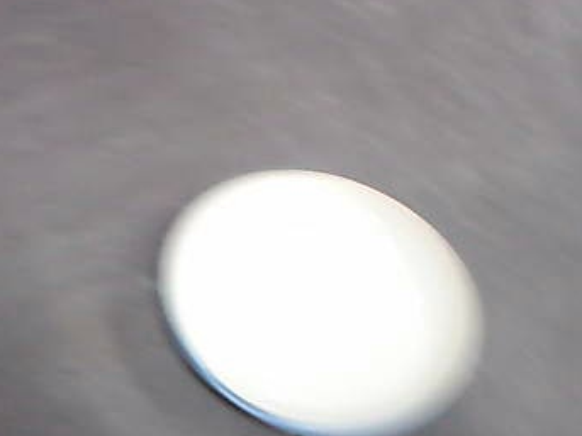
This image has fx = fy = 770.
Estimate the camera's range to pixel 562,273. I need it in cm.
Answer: approximately 59.2 cm
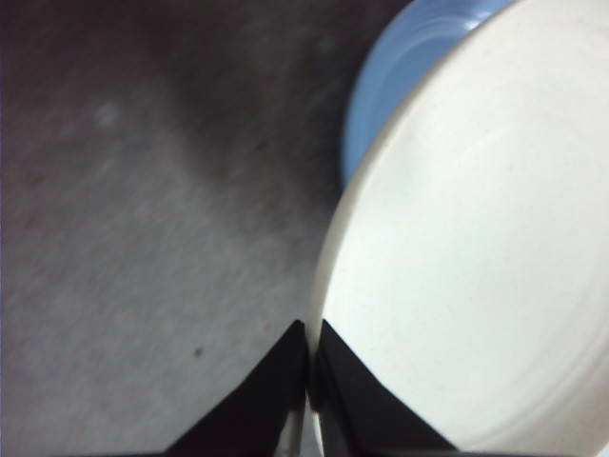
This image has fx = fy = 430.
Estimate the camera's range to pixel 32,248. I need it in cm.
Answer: approximately 20.0 cm
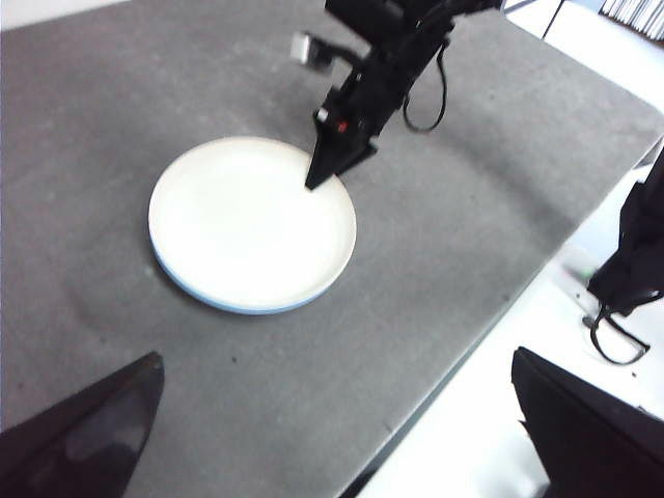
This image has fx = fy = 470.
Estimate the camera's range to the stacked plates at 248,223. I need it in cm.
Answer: approximately 52.0 cm
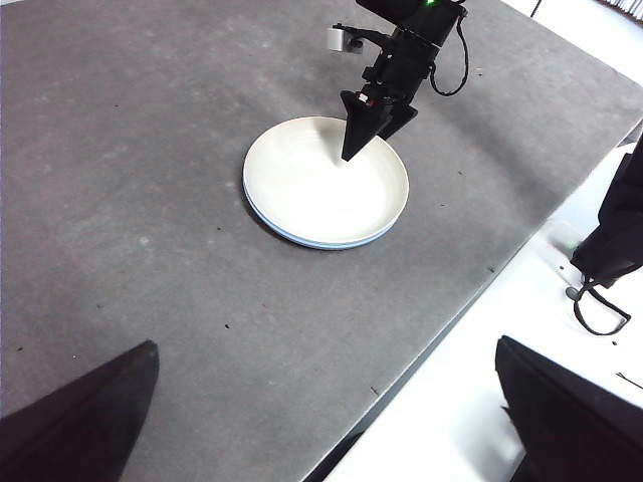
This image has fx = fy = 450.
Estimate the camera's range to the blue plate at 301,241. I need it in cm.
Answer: approximately 51.0 cm
